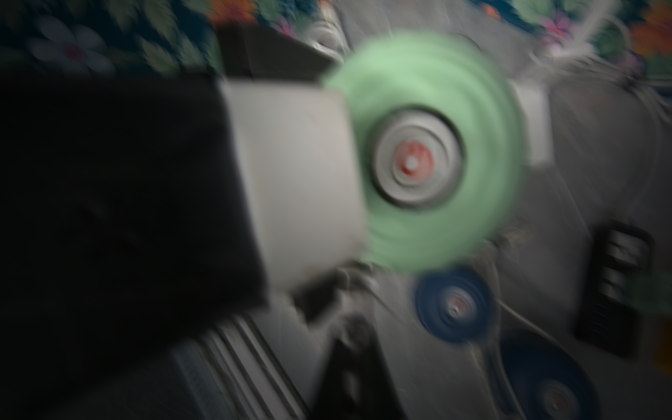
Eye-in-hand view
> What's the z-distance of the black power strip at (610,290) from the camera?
30.1 cm.
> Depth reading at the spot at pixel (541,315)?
33.4 cm.
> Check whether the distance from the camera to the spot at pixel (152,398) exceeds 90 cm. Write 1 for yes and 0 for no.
0
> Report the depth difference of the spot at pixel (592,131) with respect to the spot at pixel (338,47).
-13.6 cm.
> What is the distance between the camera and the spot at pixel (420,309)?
26.9 cm.
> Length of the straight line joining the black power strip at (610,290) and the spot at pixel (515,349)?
16.8 cm.
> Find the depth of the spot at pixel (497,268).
35.8 cm.
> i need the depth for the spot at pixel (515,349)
25.4 cm.
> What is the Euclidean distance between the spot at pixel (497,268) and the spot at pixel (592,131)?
26.8 cm.
